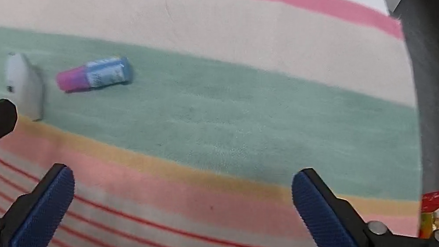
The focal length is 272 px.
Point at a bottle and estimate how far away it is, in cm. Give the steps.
Position in the image: (94, 74)
Edges: (92, 61), (96, 89)
Apparent size = √((96 − 92)² + (89 − 61)²) = 28 px
Actual size ≈ 2.1 cm
Distance = focal length × actual size / apparent size = 272 × 2.1 / 28 = 20.4 cm
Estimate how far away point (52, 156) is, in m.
0.18
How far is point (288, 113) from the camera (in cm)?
18.4
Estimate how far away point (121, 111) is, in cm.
19.4
